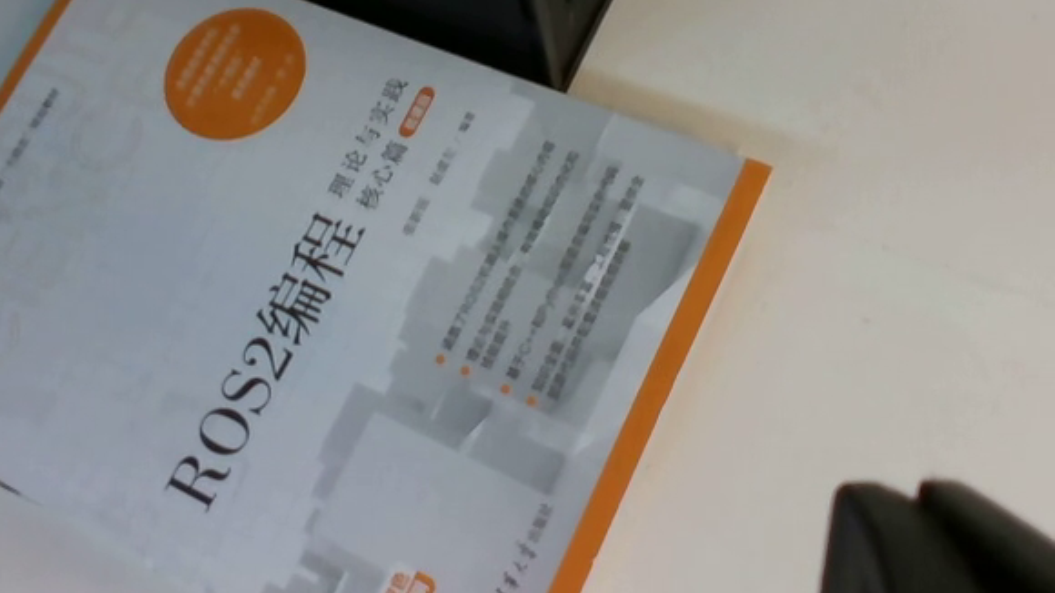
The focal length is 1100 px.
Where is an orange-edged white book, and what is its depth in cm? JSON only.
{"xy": [346, 335], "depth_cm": 34.3}
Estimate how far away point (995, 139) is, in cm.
36.1
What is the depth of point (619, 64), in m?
0.40
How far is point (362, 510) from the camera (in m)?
0.32
